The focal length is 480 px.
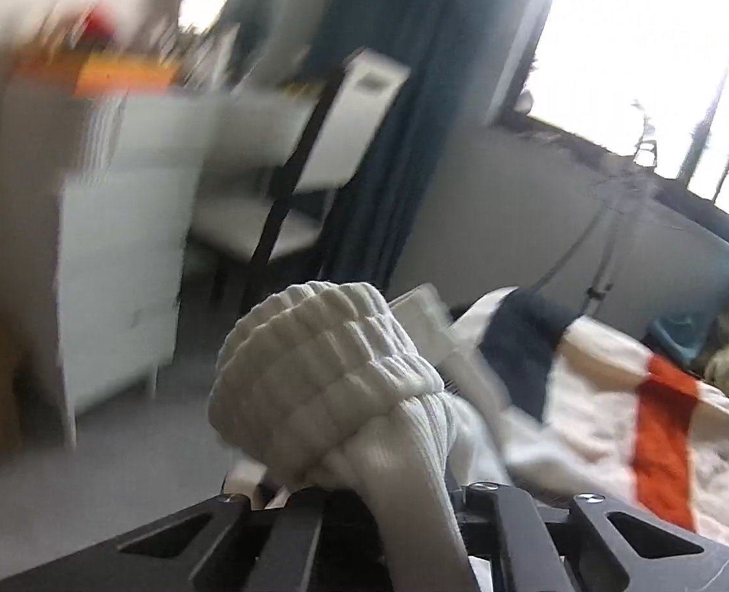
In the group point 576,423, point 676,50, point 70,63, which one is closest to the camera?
point 576,423

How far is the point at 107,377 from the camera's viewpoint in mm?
1039

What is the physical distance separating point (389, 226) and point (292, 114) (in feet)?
2.354

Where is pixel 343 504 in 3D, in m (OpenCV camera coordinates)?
(-0.005, 0.044, 0.096)

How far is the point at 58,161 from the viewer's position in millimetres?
743

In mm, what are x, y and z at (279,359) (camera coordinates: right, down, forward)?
(-19, 14, 106)

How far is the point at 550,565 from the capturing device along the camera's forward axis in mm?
64

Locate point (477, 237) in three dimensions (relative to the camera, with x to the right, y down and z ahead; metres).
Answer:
(0.427, -0.226, 1.808)

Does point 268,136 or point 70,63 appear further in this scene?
point 268,136

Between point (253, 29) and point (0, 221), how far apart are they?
100.3cm

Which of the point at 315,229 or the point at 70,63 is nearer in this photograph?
the point at 70,63

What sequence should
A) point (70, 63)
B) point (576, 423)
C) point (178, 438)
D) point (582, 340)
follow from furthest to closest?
1. point (178, 438)
2. point (70, 63)
3. point (582, 340)
4. point (576, 423)

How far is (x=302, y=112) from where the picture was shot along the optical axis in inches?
49.40

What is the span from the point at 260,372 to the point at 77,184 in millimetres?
865

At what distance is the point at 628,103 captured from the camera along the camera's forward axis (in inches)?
61.68

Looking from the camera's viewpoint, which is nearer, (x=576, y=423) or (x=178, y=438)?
(x=576, y=423)

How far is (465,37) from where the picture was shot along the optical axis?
1565 millimetres

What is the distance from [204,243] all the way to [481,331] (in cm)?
95.3

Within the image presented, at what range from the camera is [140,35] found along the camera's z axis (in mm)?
1048

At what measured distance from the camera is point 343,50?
172.4 centimetres

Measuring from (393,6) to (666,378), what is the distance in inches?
65.08

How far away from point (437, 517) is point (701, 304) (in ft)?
5.924

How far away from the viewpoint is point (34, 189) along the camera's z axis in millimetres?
778
